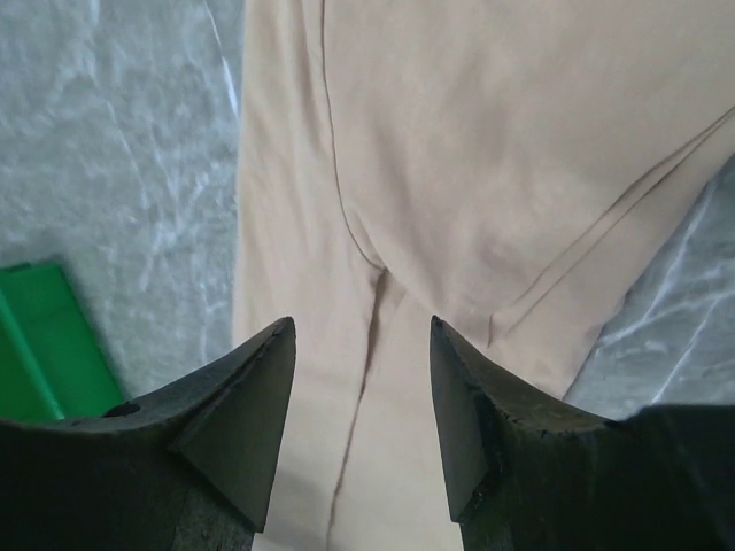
Input: Is the surface at (565,179) in excess of 440mm from the lens? (Y/N)
Output: N
Input: Please tell me the depth of the surface at (623,411) as seen from the camera. Report lengths in mm. Answer in a sentence.
Output: From the lens, the surface at (623,411) is about 222mm away.
Input: Report the depth value at the surface at (698,108). Report lengths in mm. Answer in a sentence.
Output: Relative to the camera, the surface at (698,108) sits at a depth of 169mm.
Input: closer to camera: the surface at (141,342) or the surface at (370,535)? Answer in a sentence.
Output: Measured from the camera, the closer of the surface at (141,342) and the surface at (370,535) is the surface at (370,535).
Input: Along the viewing direction, how far away is the surface at (567,220) in mm? Answer in a sentence.
Output: The camera sees the surface at (567,220) at a depth of 205mm.
Input: At what distance from the camera does the surface at (410,32) appear in mm? Answer in a sentence.
Output: The estimated depth of the surface at (410,32) from the camera is 212mm.
